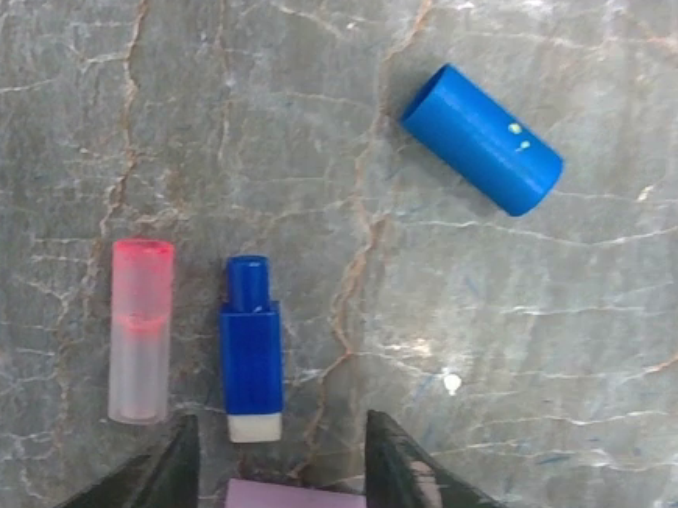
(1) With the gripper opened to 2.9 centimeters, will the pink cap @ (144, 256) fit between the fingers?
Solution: yes
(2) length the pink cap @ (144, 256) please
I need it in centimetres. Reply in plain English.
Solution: Around 4 centimeters, longest side.
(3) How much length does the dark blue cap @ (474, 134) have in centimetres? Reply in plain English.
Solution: Maybe 3 centimeters.
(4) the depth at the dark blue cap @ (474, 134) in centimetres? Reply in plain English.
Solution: About 13 centimeters from the camera.
